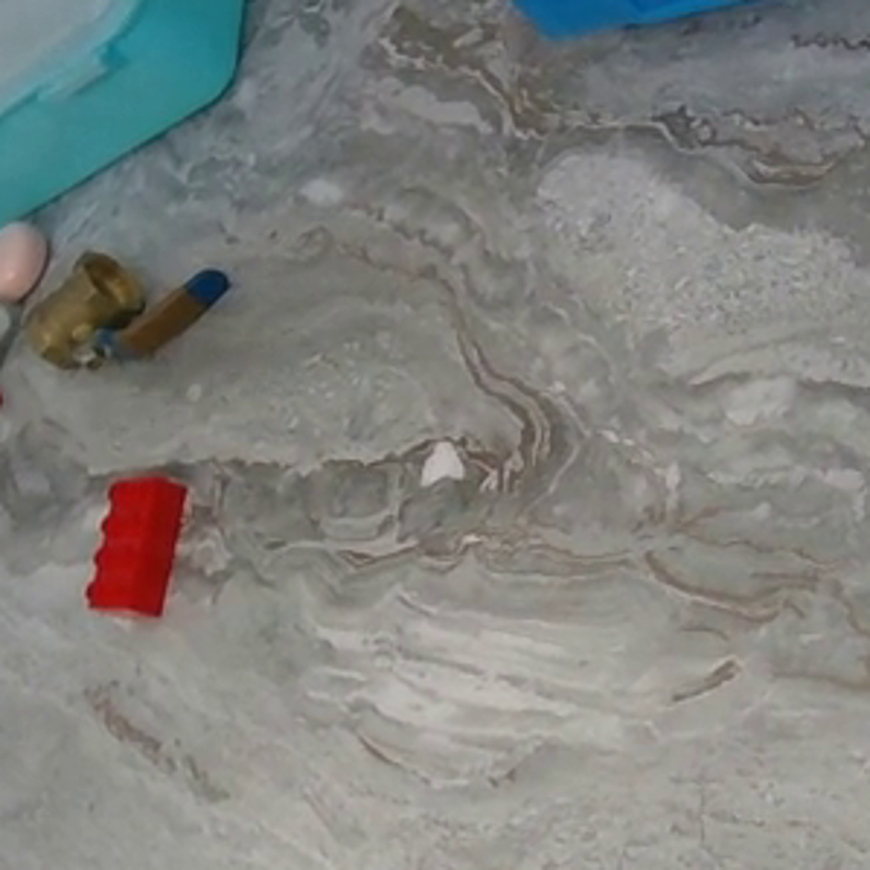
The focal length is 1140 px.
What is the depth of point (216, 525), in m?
0.517
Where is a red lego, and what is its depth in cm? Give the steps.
Pixel: (135, 565)
Edge pixels: (123, 612), (152, 479)
Size in the image = sqrt((152 - 123)^2 + (612 - 479)^2) = 136 px
True size ≈ 6.3 cm
Distance from the camera = focal length * true size / size in the image = 1140 * 6.3 / 136 = 52.8 cm
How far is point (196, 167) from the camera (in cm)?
61.0
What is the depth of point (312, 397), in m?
0.501
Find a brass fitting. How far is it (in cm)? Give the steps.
Pixel: (103, 298)
Edge pixels: (47, 357), (127, 268)
Size in the image = sqrt((127 - 47)^2 + (357 - 268)^2) = 120 px
True size ≈ 6.3 cm
Distance from the camera = focal length * true size / size in the image = 1140 * 6.3 / 120 = 59.9 cm
